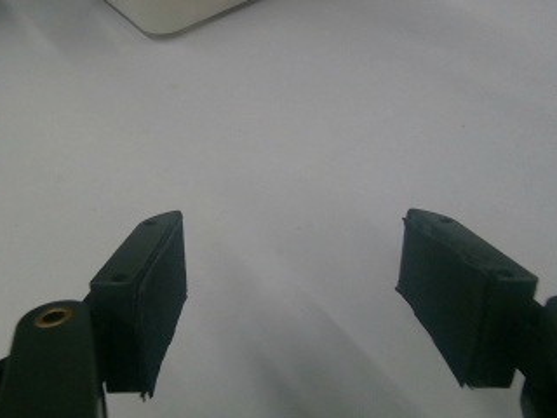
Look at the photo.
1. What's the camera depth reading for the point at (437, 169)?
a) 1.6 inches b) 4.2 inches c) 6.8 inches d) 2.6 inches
c)
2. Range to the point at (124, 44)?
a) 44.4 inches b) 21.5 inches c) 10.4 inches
c)
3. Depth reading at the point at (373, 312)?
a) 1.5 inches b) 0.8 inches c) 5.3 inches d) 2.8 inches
c)
